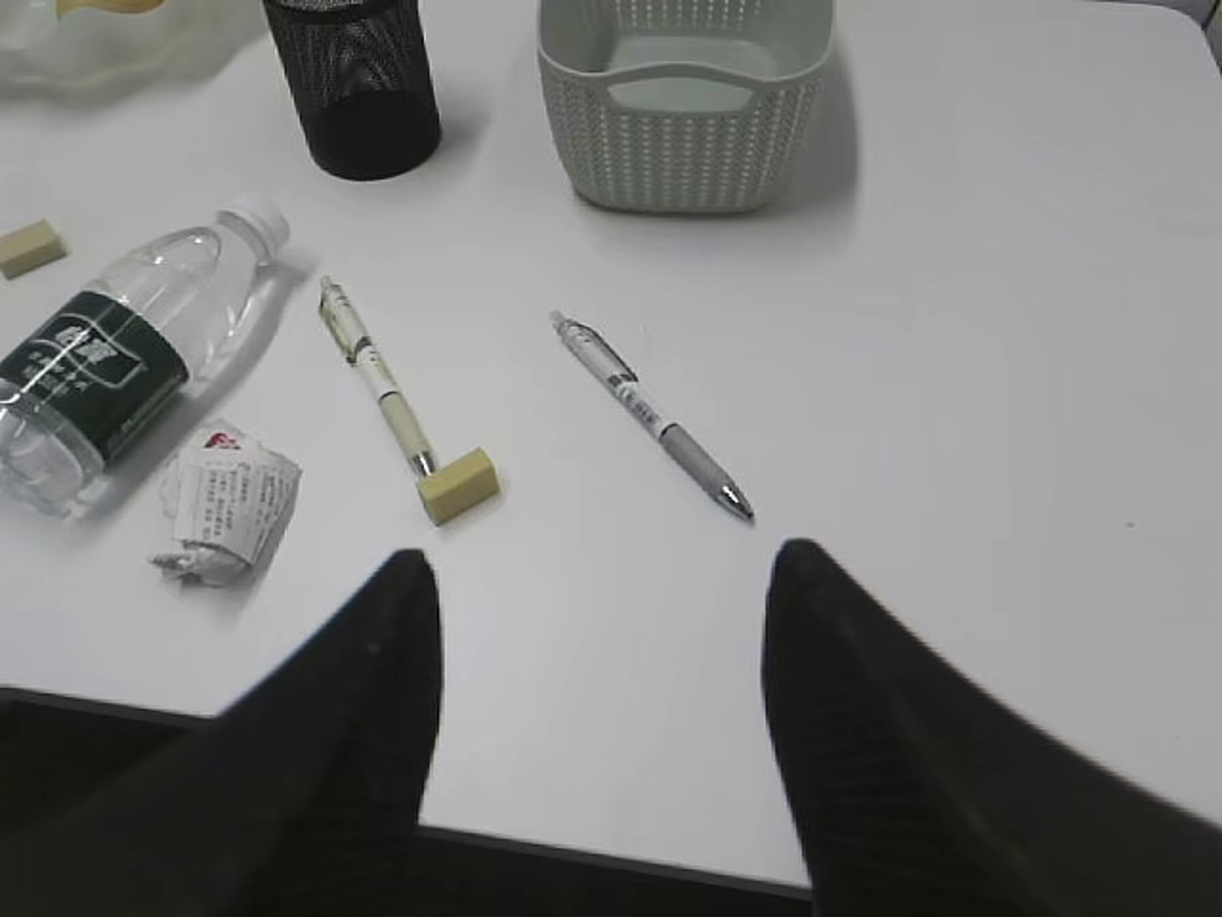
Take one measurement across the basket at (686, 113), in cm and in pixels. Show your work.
True span ≈ 13.0 cm
Opposite edges: (547, 107), (814, 107)
Span in the image = 814 - 547 = 267 px
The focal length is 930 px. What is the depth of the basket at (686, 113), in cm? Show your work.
Depth = focal length · true span / span in the image = 930 · 13.0 / 267 = 45.3 cm
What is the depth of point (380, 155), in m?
0.52
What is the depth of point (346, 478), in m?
0.41
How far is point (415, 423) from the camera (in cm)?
41.6
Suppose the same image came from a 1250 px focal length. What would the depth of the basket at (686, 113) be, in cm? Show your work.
Depth = focal length · true span / span in the image = 1250 · 13.0 / 267 = 60.9 cm
